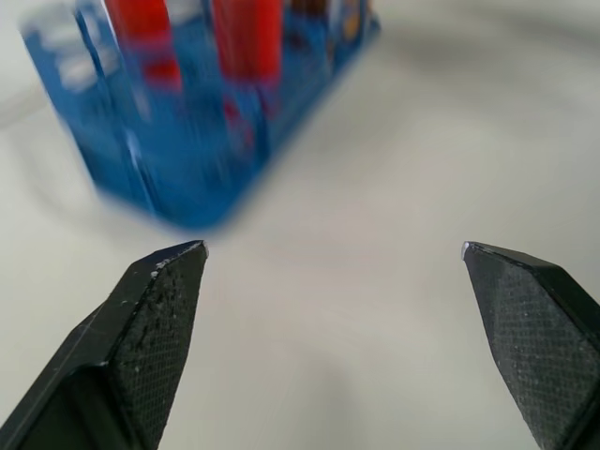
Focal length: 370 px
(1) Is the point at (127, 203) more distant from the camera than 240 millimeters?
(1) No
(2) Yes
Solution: 1
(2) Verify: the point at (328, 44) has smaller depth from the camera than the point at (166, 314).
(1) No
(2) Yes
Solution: 1
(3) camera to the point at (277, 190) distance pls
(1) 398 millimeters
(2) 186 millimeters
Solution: 2
